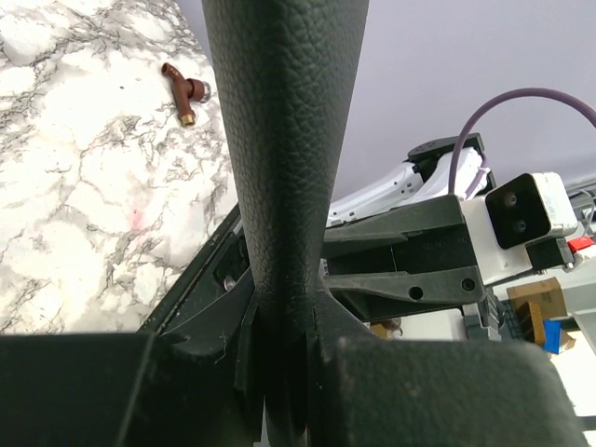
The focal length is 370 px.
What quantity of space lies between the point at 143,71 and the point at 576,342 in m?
2.921

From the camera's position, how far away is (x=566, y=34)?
0.617 m

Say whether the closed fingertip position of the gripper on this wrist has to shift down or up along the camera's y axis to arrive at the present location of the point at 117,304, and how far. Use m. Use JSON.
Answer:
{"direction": "down", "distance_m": 0.069}

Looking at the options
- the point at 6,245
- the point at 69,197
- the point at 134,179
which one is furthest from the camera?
the point at 134,179

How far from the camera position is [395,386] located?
32 millimetres

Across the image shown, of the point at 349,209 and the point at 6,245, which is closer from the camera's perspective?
the point at 6,245

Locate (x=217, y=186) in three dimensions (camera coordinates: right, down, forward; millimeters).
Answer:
(-149, -74, 657)

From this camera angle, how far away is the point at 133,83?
0.542 meters

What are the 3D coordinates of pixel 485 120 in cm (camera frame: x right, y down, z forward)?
(36.9, -21.4, 72.2)

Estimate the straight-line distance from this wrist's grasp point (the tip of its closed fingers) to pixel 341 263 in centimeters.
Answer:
10.8

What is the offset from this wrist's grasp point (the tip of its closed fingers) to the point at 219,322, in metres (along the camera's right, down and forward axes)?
(-0.012, 0.003, -0.064)

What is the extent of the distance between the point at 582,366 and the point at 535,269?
8.912 feet

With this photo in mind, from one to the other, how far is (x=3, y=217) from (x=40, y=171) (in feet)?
0.216

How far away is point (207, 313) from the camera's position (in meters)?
0.091

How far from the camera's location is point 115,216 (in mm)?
445

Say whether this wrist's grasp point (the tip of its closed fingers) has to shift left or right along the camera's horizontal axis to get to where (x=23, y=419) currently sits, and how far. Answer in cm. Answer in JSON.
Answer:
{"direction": "left", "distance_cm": 1.7}

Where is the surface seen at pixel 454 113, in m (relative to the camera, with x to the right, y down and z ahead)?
(0.312, -0.232, 0.733)

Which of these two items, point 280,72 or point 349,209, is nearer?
point 280,72

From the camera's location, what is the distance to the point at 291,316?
0.259ft

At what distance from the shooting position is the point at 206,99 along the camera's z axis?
27.22 inches

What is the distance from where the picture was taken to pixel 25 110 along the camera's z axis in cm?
38.4

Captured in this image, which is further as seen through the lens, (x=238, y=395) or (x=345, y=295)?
(x=345, y=295)

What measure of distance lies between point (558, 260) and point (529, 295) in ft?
8.895

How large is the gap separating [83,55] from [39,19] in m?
0.054

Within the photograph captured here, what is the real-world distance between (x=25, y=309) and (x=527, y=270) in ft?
1.355

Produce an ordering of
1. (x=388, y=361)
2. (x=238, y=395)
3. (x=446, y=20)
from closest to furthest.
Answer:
(x=388, y=361) → (x=238, y=395) → (x=446, y=20)

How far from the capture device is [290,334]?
0.083 m
